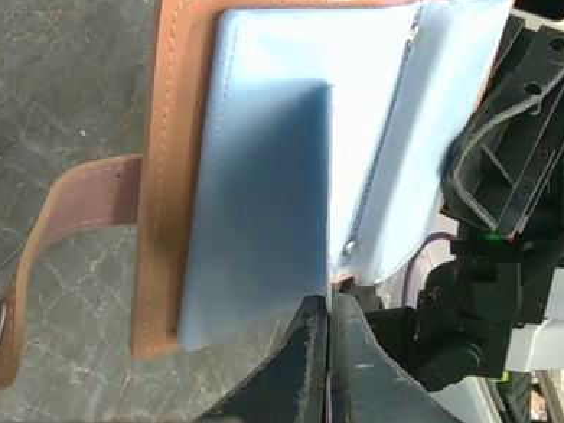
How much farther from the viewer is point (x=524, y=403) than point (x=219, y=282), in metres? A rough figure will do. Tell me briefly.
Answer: Around 0.86 meters, I think.
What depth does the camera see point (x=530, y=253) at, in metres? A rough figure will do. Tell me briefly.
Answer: Somewhere near 0.39 meters.
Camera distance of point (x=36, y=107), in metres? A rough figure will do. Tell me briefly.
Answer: Roughly 0.31 meters from the viewpoint.
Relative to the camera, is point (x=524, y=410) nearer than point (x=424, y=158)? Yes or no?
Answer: No.
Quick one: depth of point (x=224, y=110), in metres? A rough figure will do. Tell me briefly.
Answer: Maybe 0.14 meters.
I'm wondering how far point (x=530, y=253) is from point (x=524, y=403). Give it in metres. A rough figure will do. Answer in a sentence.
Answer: That's roughly 0.75 meters.
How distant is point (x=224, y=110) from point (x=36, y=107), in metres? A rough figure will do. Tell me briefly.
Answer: Looks like 0.21 meters.
